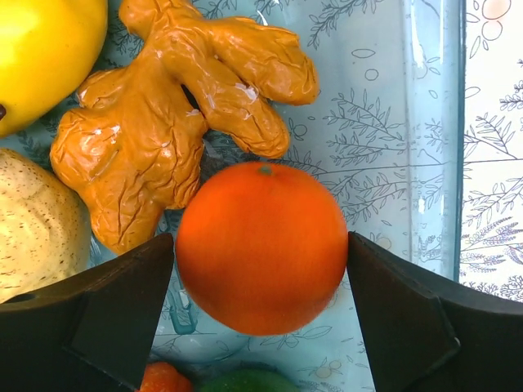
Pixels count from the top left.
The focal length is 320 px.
The fingertips would draw even with the brown ginger root at pixel (127, 149) after a forward move of 0.025 m.
The fingertips would draw even with the yellow fruit at pixel (51, 38) after a forward move of 0.038 m.
Distance from the claw tips to the glossy round orange at pixel (262, 240) is estimated at 0.038 m.
